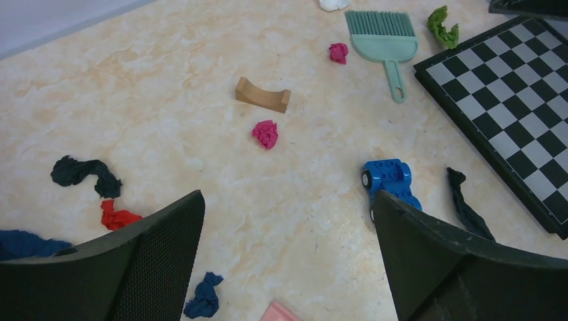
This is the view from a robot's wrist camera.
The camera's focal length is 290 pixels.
If someone slid the wooden arch block @ (262, 94) over to the black wad, would it travel up or down in the frame?
Answer: down
quick one: does the black wad move right or left to get to the wooden arch block @ (262, 94)?
Answer: right
